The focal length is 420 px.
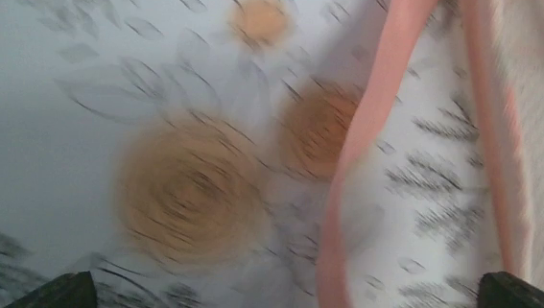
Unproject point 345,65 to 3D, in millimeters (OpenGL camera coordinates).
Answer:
(23, 27, -126)

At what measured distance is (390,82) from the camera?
0.421 feet

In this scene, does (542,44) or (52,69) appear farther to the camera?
(542,44)

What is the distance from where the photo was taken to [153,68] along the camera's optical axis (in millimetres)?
114

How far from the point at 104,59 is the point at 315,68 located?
5.9 cm

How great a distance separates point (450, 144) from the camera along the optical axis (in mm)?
131

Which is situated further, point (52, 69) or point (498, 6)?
point (498, 6)

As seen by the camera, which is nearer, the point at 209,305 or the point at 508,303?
the point at 508,303

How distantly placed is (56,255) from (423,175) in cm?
10.6

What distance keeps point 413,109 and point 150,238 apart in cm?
8.7

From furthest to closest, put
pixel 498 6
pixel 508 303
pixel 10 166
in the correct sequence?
pixel 498 6, pixel 10 166, pixel 508 303

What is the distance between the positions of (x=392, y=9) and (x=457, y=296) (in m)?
0.092

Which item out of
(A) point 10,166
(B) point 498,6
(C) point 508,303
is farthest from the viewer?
(B) point 498,6

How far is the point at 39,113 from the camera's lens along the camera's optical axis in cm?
10.8

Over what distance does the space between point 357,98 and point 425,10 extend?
38 mm

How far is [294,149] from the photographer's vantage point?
0.396ft

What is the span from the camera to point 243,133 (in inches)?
4.65

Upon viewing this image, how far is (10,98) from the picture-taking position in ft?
0.349

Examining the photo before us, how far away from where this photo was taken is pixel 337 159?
12.3 cm

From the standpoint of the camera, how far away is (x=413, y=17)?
0.430 ft

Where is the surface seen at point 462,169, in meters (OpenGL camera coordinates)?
(0.061, -0.005, -0.132)

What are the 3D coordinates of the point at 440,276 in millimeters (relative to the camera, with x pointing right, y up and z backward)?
(52, -38, -127)

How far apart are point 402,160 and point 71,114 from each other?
0.095 m
